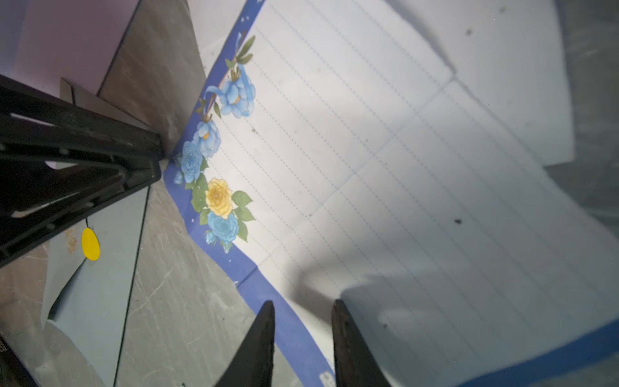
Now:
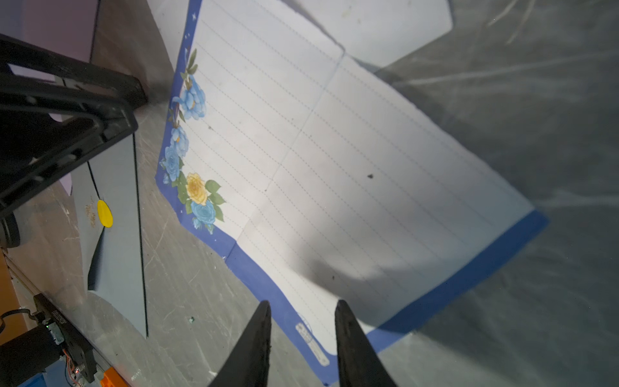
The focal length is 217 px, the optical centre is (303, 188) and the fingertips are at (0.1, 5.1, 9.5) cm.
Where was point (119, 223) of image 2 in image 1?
[106, 257]
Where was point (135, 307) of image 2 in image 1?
[106, 355]
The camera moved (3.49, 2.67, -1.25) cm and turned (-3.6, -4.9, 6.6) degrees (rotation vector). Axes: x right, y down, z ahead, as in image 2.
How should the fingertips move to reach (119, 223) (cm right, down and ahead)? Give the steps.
Same point in image 1: (106, 257)
Lens distortion: small
With the camera's turn undone = (106, 257) rotated by (3.6, 4.9, -6.6) degrees = (148, 257)
Parallax in y = 257 - 223 = 34 px
Pixels from centre = 257 - 188 = 69 px
Depth = (focal length * move down - pixels from centre * move ahead) / parallax = (217 * 2.67 - 69 * (-1.25)) / 34 = (579.39 - (-86.25)) / 34 = 665.64 / 34 = 19.6 cm
Right of the camera ≈ -16.6 cm
Down from the camera ≈ 2.9 cm
Offset = (right, down, depth) - fingertips = (-16.6, 2.9, 19.6) - (0.1, 5.1, 9.5) = (-16.7, -2.2, 10.1) cm
Between the fingers? no
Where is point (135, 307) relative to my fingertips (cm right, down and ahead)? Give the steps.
Same point in image 1: (106, 355)
Lens distortion: small
With the camera's turn undone = (106, 355) rotated by (3.6, 4.9, -6.6) degrees = (162, 343)
Parallax in y = 343 - 307 = 36 px
Pixels from centre = 343 - 188 = 155 px
Depth = (focal length * move down - pixels from centre * move ahead) / parallax = (217 * 2.67 - 155 * (-1.25)) / 36 = (579.39 - (-193.75)) / 36 = 773.14 / 36 = 21.5 cm
Right of the camera ≈ -16.6 cm
Down from the camera ≈ 11.0 cm
Offset = (right, down, depth) - fingertips = (-16.6, 11.0, 21.5) - (0.1, 5.1, 9.5) = (-16.7, 5.9, 12.0) cm
Between the fingers? no
